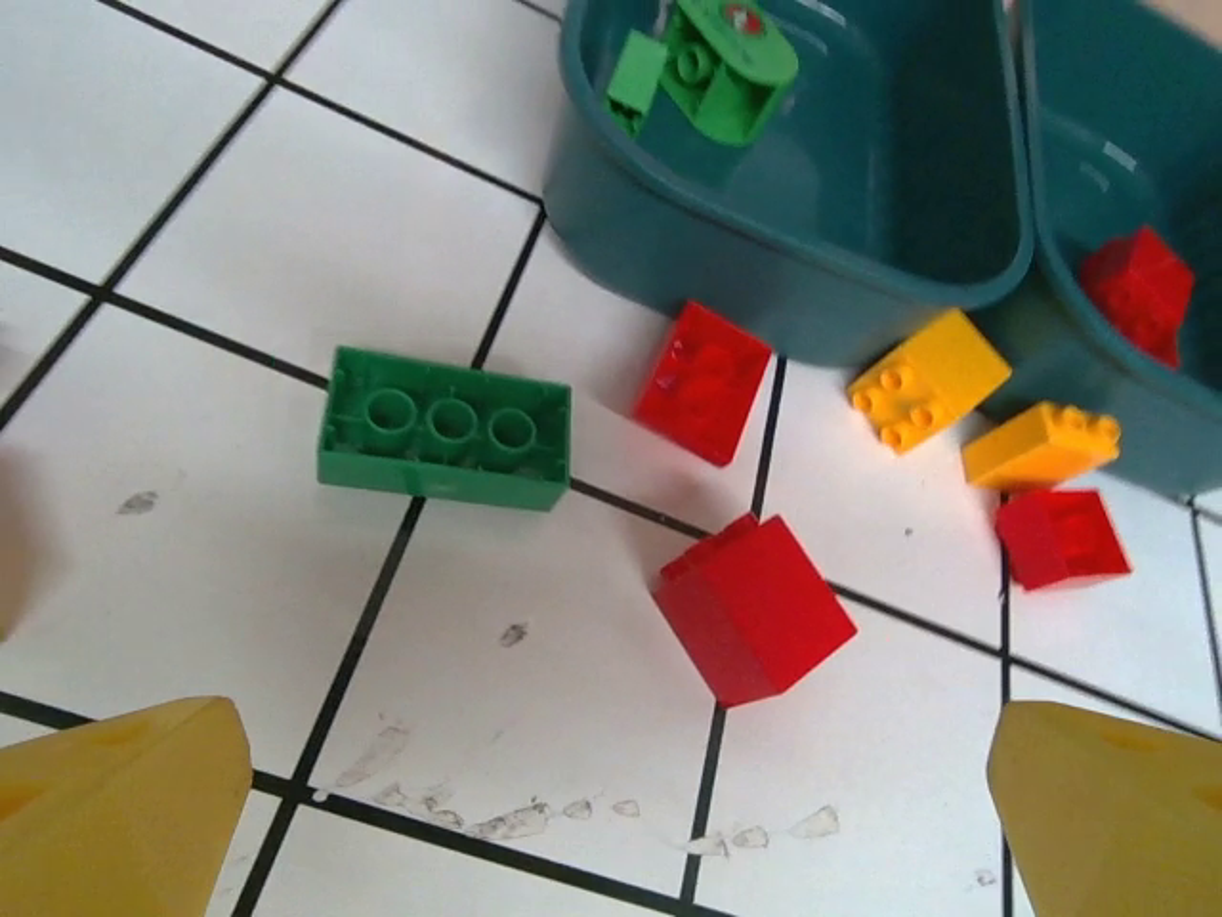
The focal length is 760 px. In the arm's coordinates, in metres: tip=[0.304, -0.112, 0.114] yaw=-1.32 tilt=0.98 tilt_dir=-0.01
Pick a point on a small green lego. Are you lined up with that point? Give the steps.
Small green lego: at (642, 58)
Going straight down, the gripper lands at: (457, 790)
Gap right in the image ≈ 0.035 m
Gap up in the image ≈ 0.236 m
Image right, in the arm's axes = (cos(yaw), sin(yaw)) = (cos(-1.32), sin(-1.32)) = (0.248, -0.969)
Image up, in the arm's axes = (-sin(yaw), cos(yaw)) = (0.969, 0.248)
Move = gap right × image right + gap up × image up = 0.035 × (0.248, -0.969) + 0.236 × (0.969, 0.248) = (0.237, 0.025) m
New position = tip + move = (0.304, -0.112) + (0.237, 0.025) = (0.541, -0.087) m
Length of the move = √(0.237² + 0.025²) = 0.238 m
Lined up (within 0.02 m)? 0.238 ≥ 0.02, so no
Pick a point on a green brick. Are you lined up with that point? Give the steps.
Green brick: at (417, 428)
Going straight down, the gripper lands at: (457, 790)
Gap right in the image ≈ -0.023 m
Gap up in the image ≈ 0.085 m
Image right, in the arm's axes = (cos(yaw), sin(yaw)) = (cos(-1.32), sin(-1.32)) = (0.248, -0.969)
Image up, in the arm's axes = (-sin(yaw), cos(yaw)) = (0.969, 0.248)
Move = gap right × image right + gap up × image up = -0.023 × (0.248, -0.969) + 0.085 × (0.969, 0.248) = (0.077, 0.043) m
New position = tip + move = (0.304, -0.112) + (0.077, 0.043) = (0.381, -0.069) m
Length of the move = √(0.077² + 0.043²) = 0.088 m
Lined up (within 0.02 m)? 0.088 ≥ 0.02, so no
